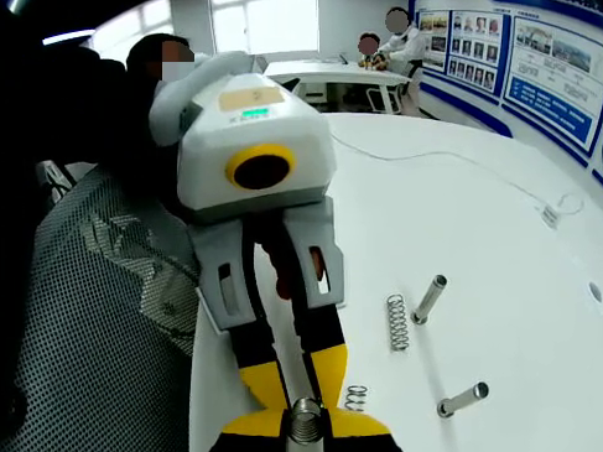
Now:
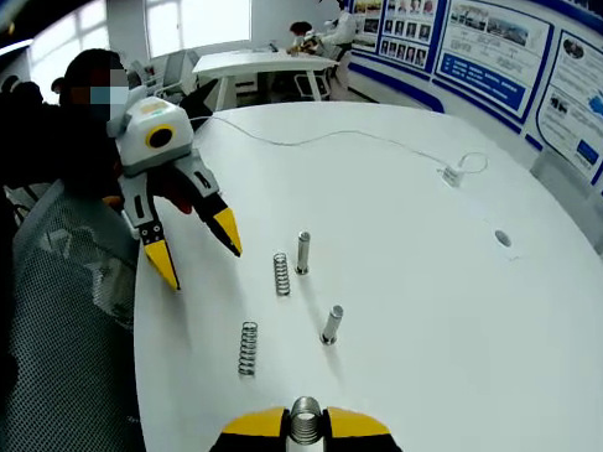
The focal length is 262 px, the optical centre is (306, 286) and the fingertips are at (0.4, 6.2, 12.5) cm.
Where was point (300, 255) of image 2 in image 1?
[425, 301]
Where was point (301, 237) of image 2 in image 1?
[435, 281]
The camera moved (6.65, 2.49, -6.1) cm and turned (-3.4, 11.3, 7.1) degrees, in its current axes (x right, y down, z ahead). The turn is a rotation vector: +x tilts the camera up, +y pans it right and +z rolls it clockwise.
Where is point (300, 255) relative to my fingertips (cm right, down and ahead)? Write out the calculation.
Match in image 1: (425, 301)
Lens distortion: too large to triangulate
Depth ≈ 28.4 cm
Right of the camera = (x − centre x) × depth / focal length = (300 − 306) × 28.4 / 262 = -0.7 cm
Down from the camera = (y − centre y) × depth / focal length = (255 − 286) × 28.4 / 262 = -3.4 cm
From the fingertips = (right, down, depth) − fingertips = (-0.7, -3.4, 28.4) − (0.4, 6.2, 12.5) = (-1.1, -9.6, 15.9) cm
If I closed now, would that point be between the fingertips? no
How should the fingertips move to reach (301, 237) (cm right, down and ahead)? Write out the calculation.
Match in image 1: (435, 281)
Lens distortion: too large to triangulate
Depth ≈ 26.2 cm
Right of the camera = (x − centre x) × depth / focal length = (301 − 306) × 26.2 / 262 = -0.5 cm
Down from the camera = (y − centre y) × depth / focal length = (237 − 286) × 26.2 / 262 = -4.9 cm
From the fingertips = (right, down, depth) − fingertips = (-0.5, -4.9, 26.2) − (0.4, 6.2, 12.5) = (-0.9, -11.1, 13.7) cm
If I closed now, would that point be between the fingertips? no
